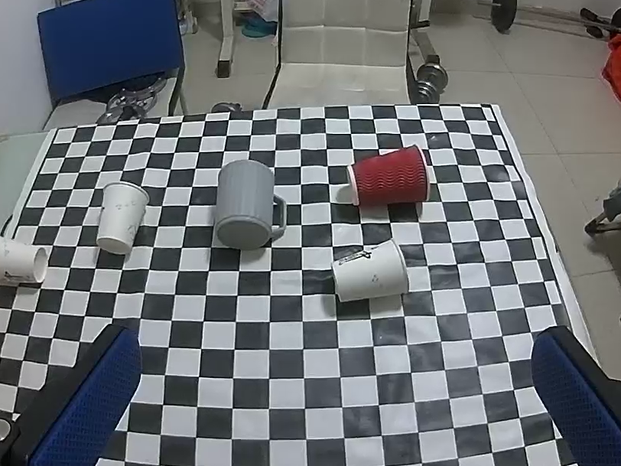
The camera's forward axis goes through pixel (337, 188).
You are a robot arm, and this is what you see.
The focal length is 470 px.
**Question:** Where would the grey mug be in the camera's coordinate system (x right, y up, z backward)? Give x, y, z in cm.
**Answer:** -11.6, -1.6, -62.1

